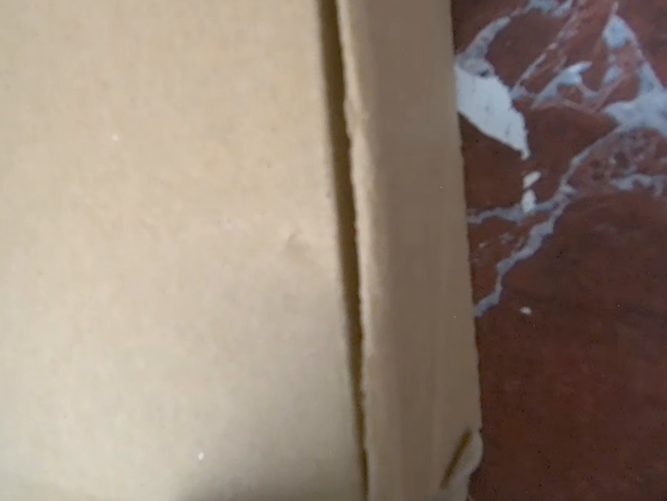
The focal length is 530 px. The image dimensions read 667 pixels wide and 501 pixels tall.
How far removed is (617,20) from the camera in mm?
96

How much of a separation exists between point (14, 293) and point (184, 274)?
0.144 ft

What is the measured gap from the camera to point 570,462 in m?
0.111

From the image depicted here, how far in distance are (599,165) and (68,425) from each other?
0.111m

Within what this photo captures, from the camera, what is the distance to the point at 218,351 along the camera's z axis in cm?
8.3

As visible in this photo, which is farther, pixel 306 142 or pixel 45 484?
pixel 45 484

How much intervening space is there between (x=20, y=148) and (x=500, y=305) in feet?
0.321

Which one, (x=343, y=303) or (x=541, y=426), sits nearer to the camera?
(x=343, y=303)

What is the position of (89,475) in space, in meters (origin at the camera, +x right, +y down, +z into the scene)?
(-0.048, 0.041, 0.102)

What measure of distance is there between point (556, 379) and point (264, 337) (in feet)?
0.210

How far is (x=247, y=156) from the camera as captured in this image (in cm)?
7.5

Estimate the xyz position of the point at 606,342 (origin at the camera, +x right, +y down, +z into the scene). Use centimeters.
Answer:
(5.2, 1.6, 10.5)

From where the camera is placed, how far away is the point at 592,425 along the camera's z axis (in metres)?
0.108

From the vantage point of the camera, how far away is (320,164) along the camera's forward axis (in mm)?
71

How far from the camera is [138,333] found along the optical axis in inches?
3.53

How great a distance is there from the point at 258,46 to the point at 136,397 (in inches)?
2.36

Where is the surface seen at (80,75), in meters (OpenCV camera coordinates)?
(-0.042, -0.027, 0.085)

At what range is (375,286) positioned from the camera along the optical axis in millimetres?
73

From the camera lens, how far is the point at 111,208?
8.7 centimetres

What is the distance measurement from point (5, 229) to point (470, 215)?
0.093 meters

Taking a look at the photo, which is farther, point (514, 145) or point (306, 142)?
point (514, 145)
